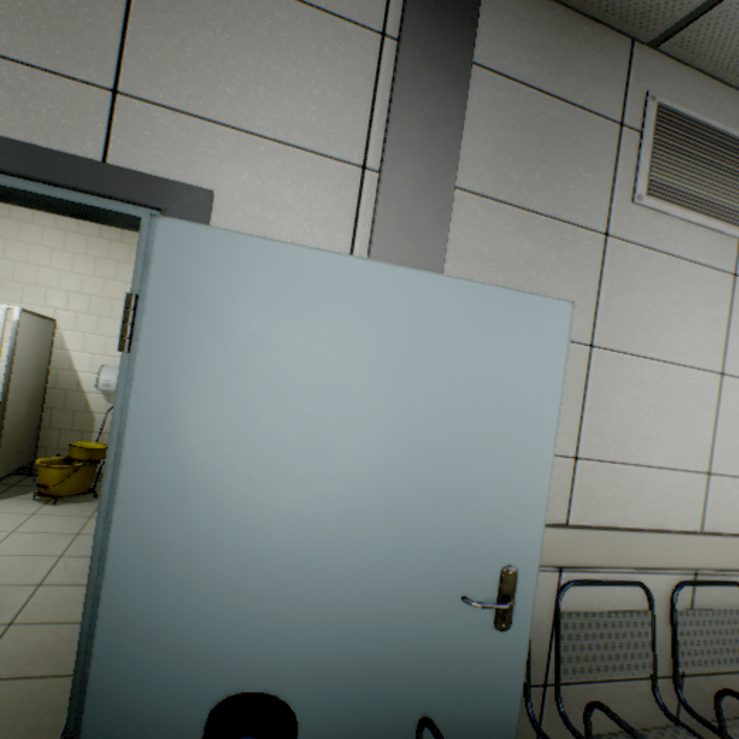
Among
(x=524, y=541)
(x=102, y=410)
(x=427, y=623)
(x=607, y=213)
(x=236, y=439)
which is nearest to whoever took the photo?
(x=236, y=439)

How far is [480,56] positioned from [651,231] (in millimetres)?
1077

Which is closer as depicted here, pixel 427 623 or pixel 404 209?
pixel 427 623

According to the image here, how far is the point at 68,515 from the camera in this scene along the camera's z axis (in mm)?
4287

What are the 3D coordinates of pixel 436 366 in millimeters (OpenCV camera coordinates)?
(221, -7, 1551)

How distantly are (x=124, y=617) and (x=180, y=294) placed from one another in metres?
0.97

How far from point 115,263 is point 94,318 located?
0.77 meters

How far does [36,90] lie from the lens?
4.24 ft

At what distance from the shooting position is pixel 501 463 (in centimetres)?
161

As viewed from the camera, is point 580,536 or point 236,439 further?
point 580,536

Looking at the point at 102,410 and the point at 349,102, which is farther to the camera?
the point at 102,410

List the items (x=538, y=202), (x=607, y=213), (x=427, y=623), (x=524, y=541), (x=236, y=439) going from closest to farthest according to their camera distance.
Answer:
(x=236, y=439), (x=427, y=623), (x=524, y=541), (x=538, y=202), (x=607, y=213)

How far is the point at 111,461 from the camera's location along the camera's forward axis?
1.36 metres

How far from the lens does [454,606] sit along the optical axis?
5.12 feet

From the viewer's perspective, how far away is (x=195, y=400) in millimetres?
1340

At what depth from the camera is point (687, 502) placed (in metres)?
2.23

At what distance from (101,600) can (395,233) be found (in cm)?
151

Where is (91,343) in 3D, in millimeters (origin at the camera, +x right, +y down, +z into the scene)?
(-3583, -322, 5658)

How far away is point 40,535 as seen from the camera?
373 cm

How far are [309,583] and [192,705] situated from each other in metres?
0.49

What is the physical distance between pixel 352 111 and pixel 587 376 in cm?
143

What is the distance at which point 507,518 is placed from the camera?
162cm

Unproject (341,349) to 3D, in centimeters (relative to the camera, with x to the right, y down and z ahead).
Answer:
(-10, -6, 146)
